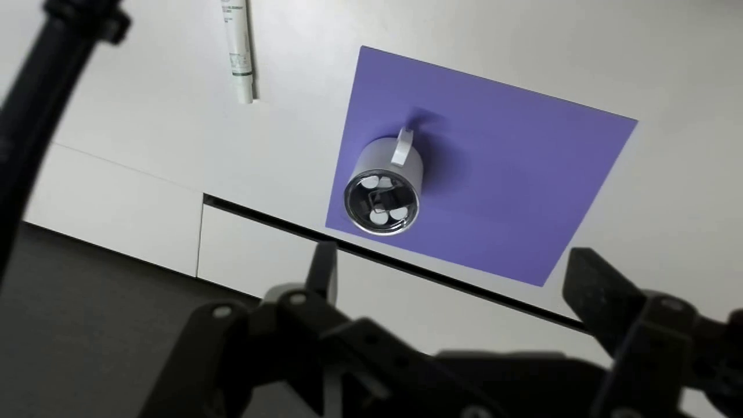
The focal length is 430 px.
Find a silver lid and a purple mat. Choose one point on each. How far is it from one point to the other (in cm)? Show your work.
Silver lid: at (381, 202), depth ≈ 48.2 cm
Purple mat: at (510, 174), depth ≈ 53.5 cm
Difference across the image ≈ 16.8 cm
Depth difference = 53.5 − 48.2 = 5.3 cm
Distance = √(difference across the image² + depth difference²) = √(16.8² + 5.3²) = 17.6 cm
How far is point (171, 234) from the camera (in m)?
0.68
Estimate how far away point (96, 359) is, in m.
0.62
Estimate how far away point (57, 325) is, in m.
0.63
